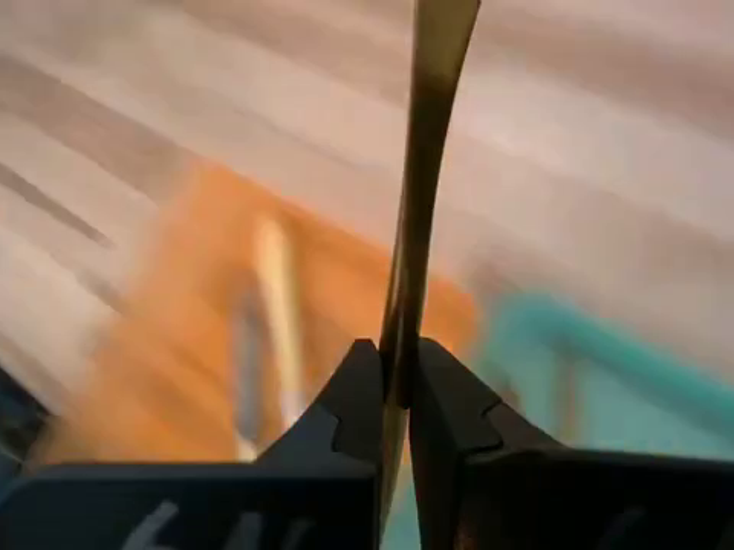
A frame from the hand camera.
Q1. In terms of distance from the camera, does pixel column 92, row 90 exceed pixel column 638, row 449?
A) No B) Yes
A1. B)

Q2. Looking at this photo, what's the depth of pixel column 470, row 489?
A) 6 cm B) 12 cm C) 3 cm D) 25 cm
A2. A)

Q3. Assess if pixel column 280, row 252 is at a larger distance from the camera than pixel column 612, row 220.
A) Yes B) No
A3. A)

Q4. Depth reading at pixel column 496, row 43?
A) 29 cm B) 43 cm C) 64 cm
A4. A)

